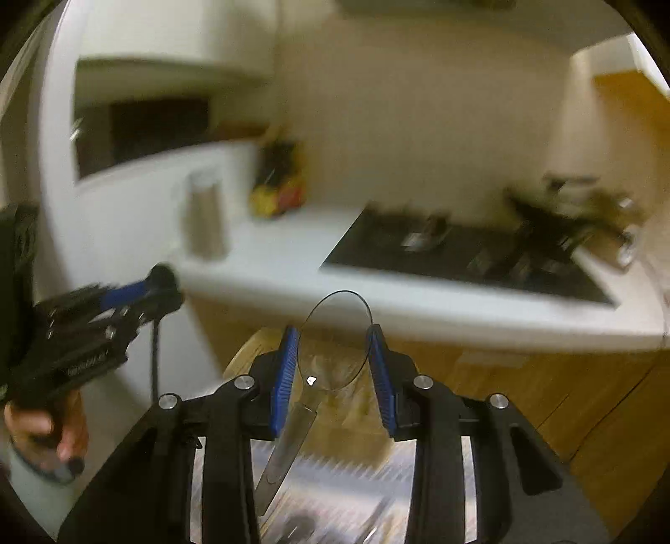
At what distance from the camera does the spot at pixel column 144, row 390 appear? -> Approximately 17.2 inches.
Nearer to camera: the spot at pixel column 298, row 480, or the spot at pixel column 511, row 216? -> The spot at pixel column 298, row 480.
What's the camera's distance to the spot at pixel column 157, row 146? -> Approximately 27.3 inches.
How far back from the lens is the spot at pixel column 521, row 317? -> Approximately 13.2 inches.
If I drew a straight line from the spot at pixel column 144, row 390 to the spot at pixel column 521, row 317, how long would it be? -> Approximately 30.9 inches.
